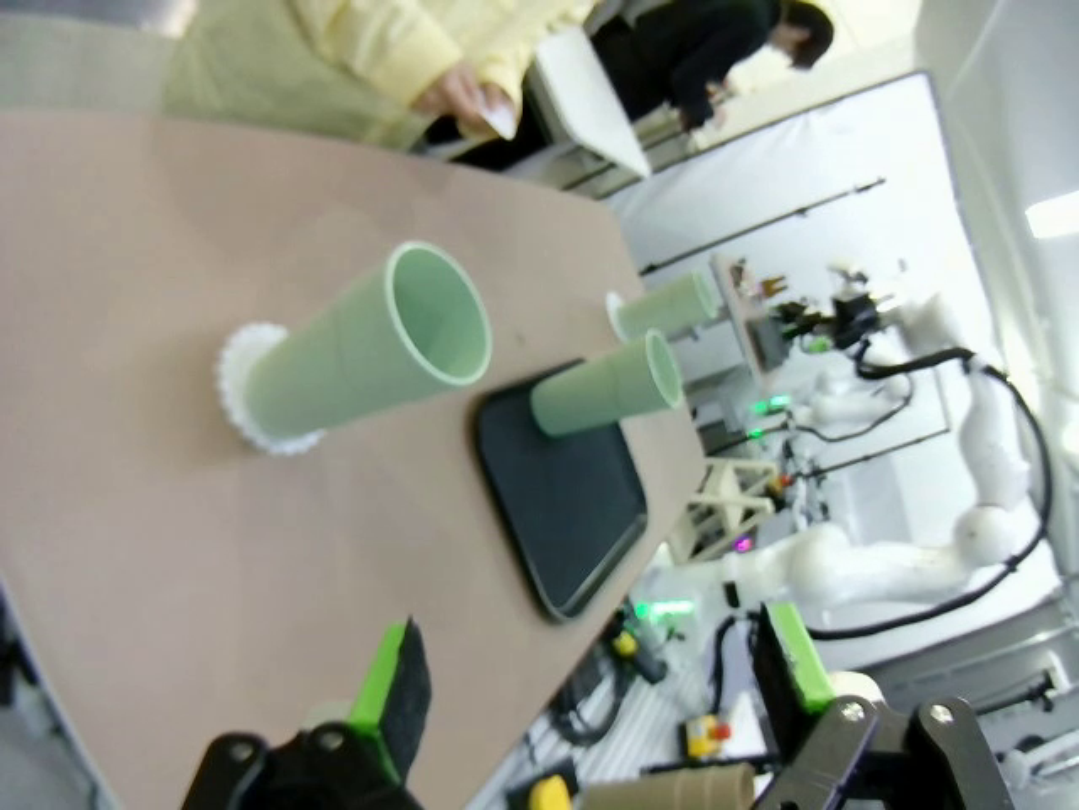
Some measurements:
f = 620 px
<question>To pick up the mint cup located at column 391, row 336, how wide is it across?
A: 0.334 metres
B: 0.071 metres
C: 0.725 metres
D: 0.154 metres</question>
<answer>B</answer>
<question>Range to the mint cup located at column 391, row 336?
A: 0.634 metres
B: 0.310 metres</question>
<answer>B</answer>
